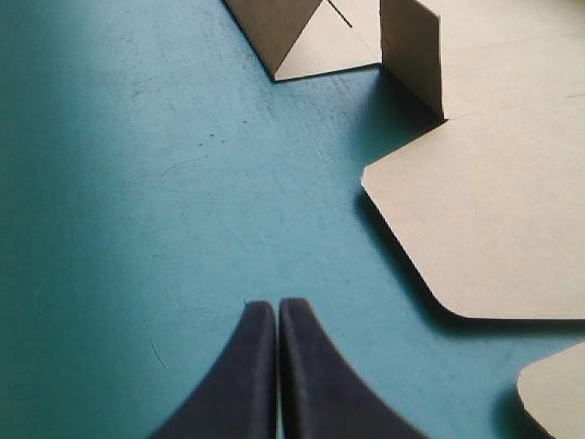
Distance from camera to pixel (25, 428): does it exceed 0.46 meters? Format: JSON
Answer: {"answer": false}
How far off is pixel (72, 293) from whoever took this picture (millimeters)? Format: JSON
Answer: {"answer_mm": 299}
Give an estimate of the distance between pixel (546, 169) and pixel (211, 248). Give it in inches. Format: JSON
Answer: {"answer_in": 10.3}
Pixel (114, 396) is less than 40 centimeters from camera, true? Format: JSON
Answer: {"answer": true}
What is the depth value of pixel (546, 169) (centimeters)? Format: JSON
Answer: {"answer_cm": 41.8}
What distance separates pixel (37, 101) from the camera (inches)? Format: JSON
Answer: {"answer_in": 15.8}
